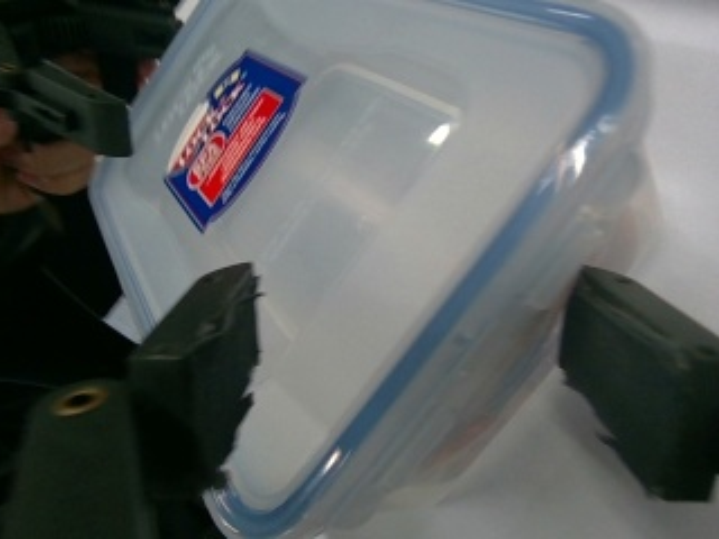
- Determine the distance from the point at (675,205) to the point at (360,472).
(1) 11.4 centimeters
(2) 6.0 centimeters
- 1
- Looking at this photo, what's the depth of the point at (41,117)?
(1) 5.2 centimeters
(2) 9.8 centimeters
(3) 35.5 centimeters
(4) 18.7 centimeters
- 4
- I'd like to know the distance between the point at (679,183) and the point at (41,117).
(1) 65.7 centimeters
(2) 38.0 centimeters
(3) 21.9 centimeters
(4) 113.8 centimeters
- 3
- How far is it from the point at (28,41) over to the point at (450,492)?
(1) 12.1 centimeters
(2) 5.9 centimeters
(3) 25.0 centimeters
(4) 51.6 centimeters
- 3
- How far away does the point at (679,183) sit from the point where this was shot?
(1) 24.8 centimeters
(2) 13.3 centimeters
(3) 7.2 centimeters
(4) 3.9 centimeters
- 2
- What's the z-distance of the point at (450,492) from the camera?
(1) 14.2 centimeters
(2) 10.1 centimeters
(3) 7.2 centimeters
(4) 5.1 centimeters
- 1
